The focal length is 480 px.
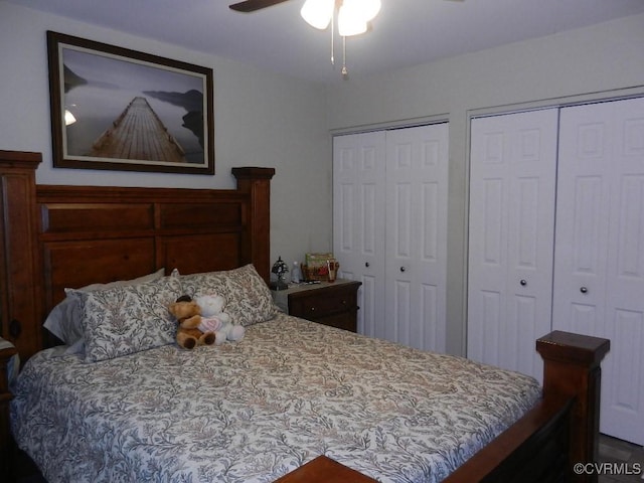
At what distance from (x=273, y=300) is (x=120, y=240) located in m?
1.08

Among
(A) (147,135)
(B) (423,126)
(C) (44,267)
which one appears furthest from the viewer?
(B) (423,126)

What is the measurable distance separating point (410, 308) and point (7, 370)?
2.53m

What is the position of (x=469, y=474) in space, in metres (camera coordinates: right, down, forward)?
(0.37, 0.59, 1.21)

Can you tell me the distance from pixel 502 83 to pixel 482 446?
2337 millimetres

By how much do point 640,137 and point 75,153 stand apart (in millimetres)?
3051

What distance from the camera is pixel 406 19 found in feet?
8.34

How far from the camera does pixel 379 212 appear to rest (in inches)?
147

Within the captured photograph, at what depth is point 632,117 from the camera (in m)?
2.61

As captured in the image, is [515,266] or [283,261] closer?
[515,266]

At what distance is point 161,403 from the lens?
5.57ft

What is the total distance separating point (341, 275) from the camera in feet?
13.2

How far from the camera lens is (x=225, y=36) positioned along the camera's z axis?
2.82 meters

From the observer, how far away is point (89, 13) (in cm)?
248

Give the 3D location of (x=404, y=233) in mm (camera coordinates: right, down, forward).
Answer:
(617, -57, 3613)

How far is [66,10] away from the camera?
8.03ft

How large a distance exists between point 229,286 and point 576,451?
6.00 feet

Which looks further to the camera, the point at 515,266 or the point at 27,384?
the point at 515,266

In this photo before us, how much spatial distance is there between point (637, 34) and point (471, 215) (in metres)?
1.33

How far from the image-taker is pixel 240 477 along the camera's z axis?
49.0 inches

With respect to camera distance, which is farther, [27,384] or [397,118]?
[397,118]

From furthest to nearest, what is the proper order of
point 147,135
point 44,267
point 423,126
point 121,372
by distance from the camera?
1. point 423,126
2. point 147,135
3. point 44,267
4. point 121,372

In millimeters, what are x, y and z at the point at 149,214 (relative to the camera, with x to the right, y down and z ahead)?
(-1019, -157, 2836)
